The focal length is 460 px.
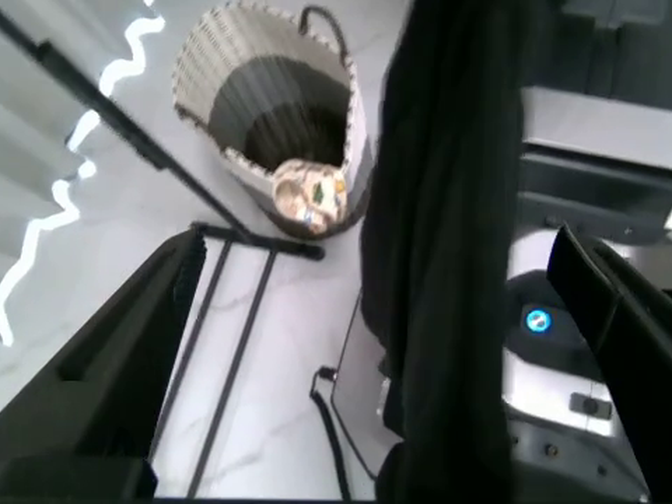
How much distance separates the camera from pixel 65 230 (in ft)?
4.716

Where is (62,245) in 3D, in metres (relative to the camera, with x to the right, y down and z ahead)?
(-0.851, -0.019, 1.418)

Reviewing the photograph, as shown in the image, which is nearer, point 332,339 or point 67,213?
point 332,339

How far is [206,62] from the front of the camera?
103.1 cm

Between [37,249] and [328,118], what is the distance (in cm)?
100.1

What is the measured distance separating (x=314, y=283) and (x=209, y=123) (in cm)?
47.7

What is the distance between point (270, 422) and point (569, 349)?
928 millimetres

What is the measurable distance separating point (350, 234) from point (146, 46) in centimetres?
107.4

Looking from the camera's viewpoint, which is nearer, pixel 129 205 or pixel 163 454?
pixel 163 454

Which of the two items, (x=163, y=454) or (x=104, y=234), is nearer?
(x=163, y=454)

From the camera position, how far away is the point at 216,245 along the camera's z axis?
4.270 ft

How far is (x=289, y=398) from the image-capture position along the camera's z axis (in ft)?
3.694

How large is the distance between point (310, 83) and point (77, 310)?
3.057 ft

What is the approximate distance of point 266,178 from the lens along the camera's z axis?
814mm

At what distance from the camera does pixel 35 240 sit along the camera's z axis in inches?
56.07

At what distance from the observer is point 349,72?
857 millimetres

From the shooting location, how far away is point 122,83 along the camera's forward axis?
5.237ft

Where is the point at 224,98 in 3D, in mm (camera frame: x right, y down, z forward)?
(-268, -372, 1106)

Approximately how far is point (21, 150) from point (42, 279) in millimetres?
385

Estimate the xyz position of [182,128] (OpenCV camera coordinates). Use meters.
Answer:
(-0.499, -0.405, 1.492)

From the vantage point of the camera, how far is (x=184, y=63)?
3.147 ft
